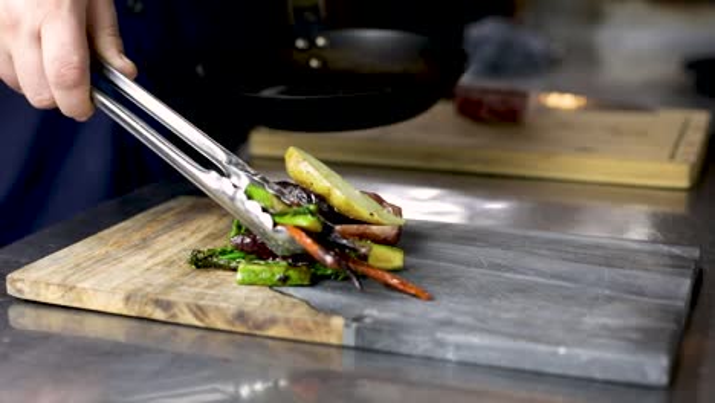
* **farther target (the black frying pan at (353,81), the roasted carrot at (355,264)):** The black frying pan
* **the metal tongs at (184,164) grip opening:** 0.04 meters
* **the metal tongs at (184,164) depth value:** 1.29 meters
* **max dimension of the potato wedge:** 0.11 meters
